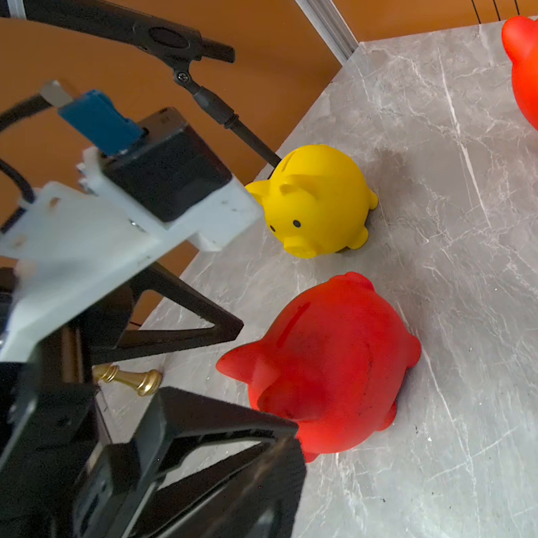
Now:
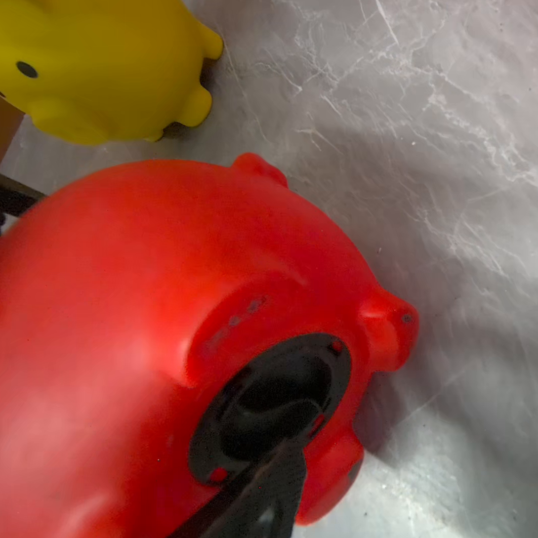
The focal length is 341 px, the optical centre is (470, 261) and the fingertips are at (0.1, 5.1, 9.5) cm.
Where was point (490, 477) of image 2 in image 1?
[526, 491]
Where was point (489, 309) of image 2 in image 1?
[533, 394]
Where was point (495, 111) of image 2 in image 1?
out of view
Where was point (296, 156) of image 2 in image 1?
[422, 282]
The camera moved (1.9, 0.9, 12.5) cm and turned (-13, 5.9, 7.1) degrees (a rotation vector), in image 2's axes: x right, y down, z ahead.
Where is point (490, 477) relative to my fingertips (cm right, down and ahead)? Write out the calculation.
Match in image 1: (526, 491)
Lens distortion: small, but non-square pixels can throw off triangulation
Estimated depth ≈ 12.2 cm
Right of the camera ≈ 0.7 cm
Down from the camera ≈ 7.2 cm
Offset = (right, down, depth) − fingertips = (0.7, 7.2, 12.2) − (0.1, 5.1, 9.5) = (0.6, 2.1, 2.7) cm
Would the fingertips close on that exact spot? no
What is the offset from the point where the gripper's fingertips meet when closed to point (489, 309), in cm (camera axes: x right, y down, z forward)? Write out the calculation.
Match in image 1: (533, 394)
Lens distortion: small, but non-square pixels can throw off triangulation
Estimated depth ≈ 13.6 cm
Right of the camera = (x − centre x) × depth ÷ focal length = (489 − 470) × 13.6 ÷ 341 = 0.8 cm
Down from the camera = (y − centre y) × depth ÷ focal length = (309 − 261) × 13.6 ÷ 341 = 1.9 cm
Offset = (right, down, depth) − fingertips = (0.8, 1.9, 13.6) − (0.1, 5.1, 9.5) = (0.7, -3.2, 4.1) cm
Would the fingertips close on that exact spot? no
